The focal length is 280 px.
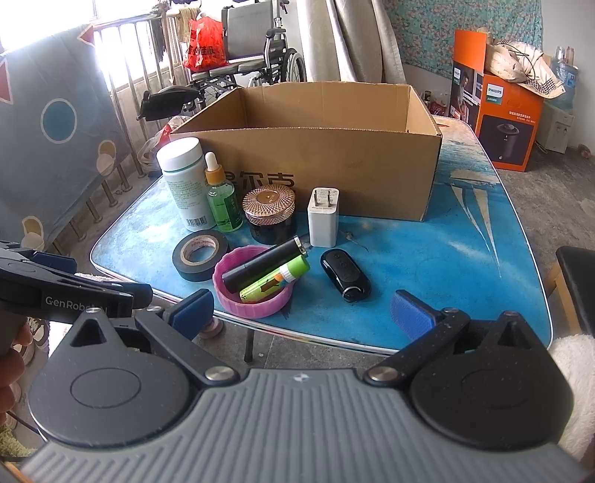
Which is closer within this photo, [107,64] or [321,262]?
[321,262]

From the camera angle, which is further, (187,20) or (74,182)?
(187,20)

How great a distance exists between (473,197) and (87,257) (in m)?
1.455

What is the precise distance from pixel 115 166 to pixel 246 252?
151.4 cm

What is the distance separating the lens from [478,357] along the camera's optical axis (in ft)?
0.181

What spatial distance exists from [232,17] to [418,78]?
4.697ft

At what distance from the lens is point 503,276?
0.241 meters

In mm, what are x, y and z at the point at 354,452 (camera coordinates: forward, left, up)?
(36, -9, -39)

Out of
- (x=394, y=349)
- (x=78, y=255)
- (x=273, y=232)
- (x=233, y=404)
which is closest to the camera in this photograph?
(x=233, y=404)

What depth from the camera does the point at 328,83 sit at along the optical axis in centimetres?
42.7

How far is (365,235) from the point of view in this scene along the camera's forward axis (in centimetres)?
30.4

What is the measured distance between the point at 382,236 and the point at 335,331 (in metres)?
0.126

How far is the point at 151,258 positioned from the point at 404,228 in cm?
30.6

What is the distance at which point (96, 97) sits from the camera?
3.520ft

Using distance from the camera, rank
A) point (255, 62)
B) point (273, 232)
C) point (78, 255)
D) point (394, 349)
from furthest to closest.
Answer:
point (255, 62) > point (78, 255) > point (273, 232) > point (394, 349)

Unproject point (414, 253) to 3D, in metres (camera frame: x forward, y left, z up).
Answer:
(0.279, -0.120, -0.027)

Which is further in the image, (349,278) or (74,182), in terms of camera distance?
(74,182)

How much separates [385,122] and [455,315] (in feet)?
1.403

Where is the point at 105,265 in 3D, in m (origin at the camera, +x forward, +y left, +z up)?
(0.296, 0.260, -0.049)

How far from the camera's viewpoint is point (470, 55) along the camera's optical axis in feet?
3.485

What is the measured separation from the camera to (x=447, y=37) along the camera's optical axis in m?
1.433

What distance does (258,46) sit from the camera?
157.3 centimetres

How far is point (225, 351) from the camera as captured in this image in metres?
0.682
